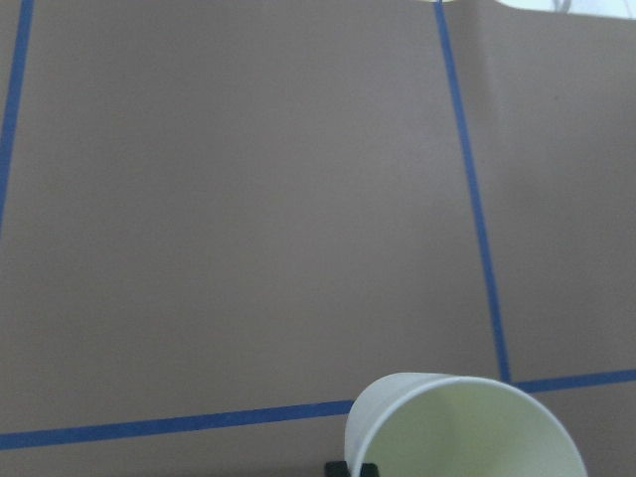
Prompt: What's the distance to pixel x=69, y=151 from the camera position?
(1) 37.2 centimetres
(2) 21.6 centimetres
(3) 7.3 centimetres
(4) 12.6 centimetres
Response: 1

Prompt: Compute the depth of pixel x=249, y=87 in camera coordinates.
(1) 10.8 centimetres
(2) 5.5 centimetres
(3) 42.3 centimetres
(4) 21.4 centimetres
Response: 3

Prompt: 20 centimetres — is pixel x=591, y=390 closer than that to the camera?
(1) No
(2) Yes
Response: 1

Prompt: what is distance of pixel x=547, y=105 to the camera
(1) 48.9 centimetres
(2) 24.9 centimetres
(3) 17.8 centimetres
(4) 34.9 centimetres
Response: 1

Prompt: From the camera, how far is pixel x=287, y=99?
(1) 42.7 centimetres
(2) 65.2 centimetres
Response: 1

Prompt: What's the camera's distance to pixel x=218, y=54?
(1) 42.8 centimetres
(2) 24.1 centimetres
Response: 1

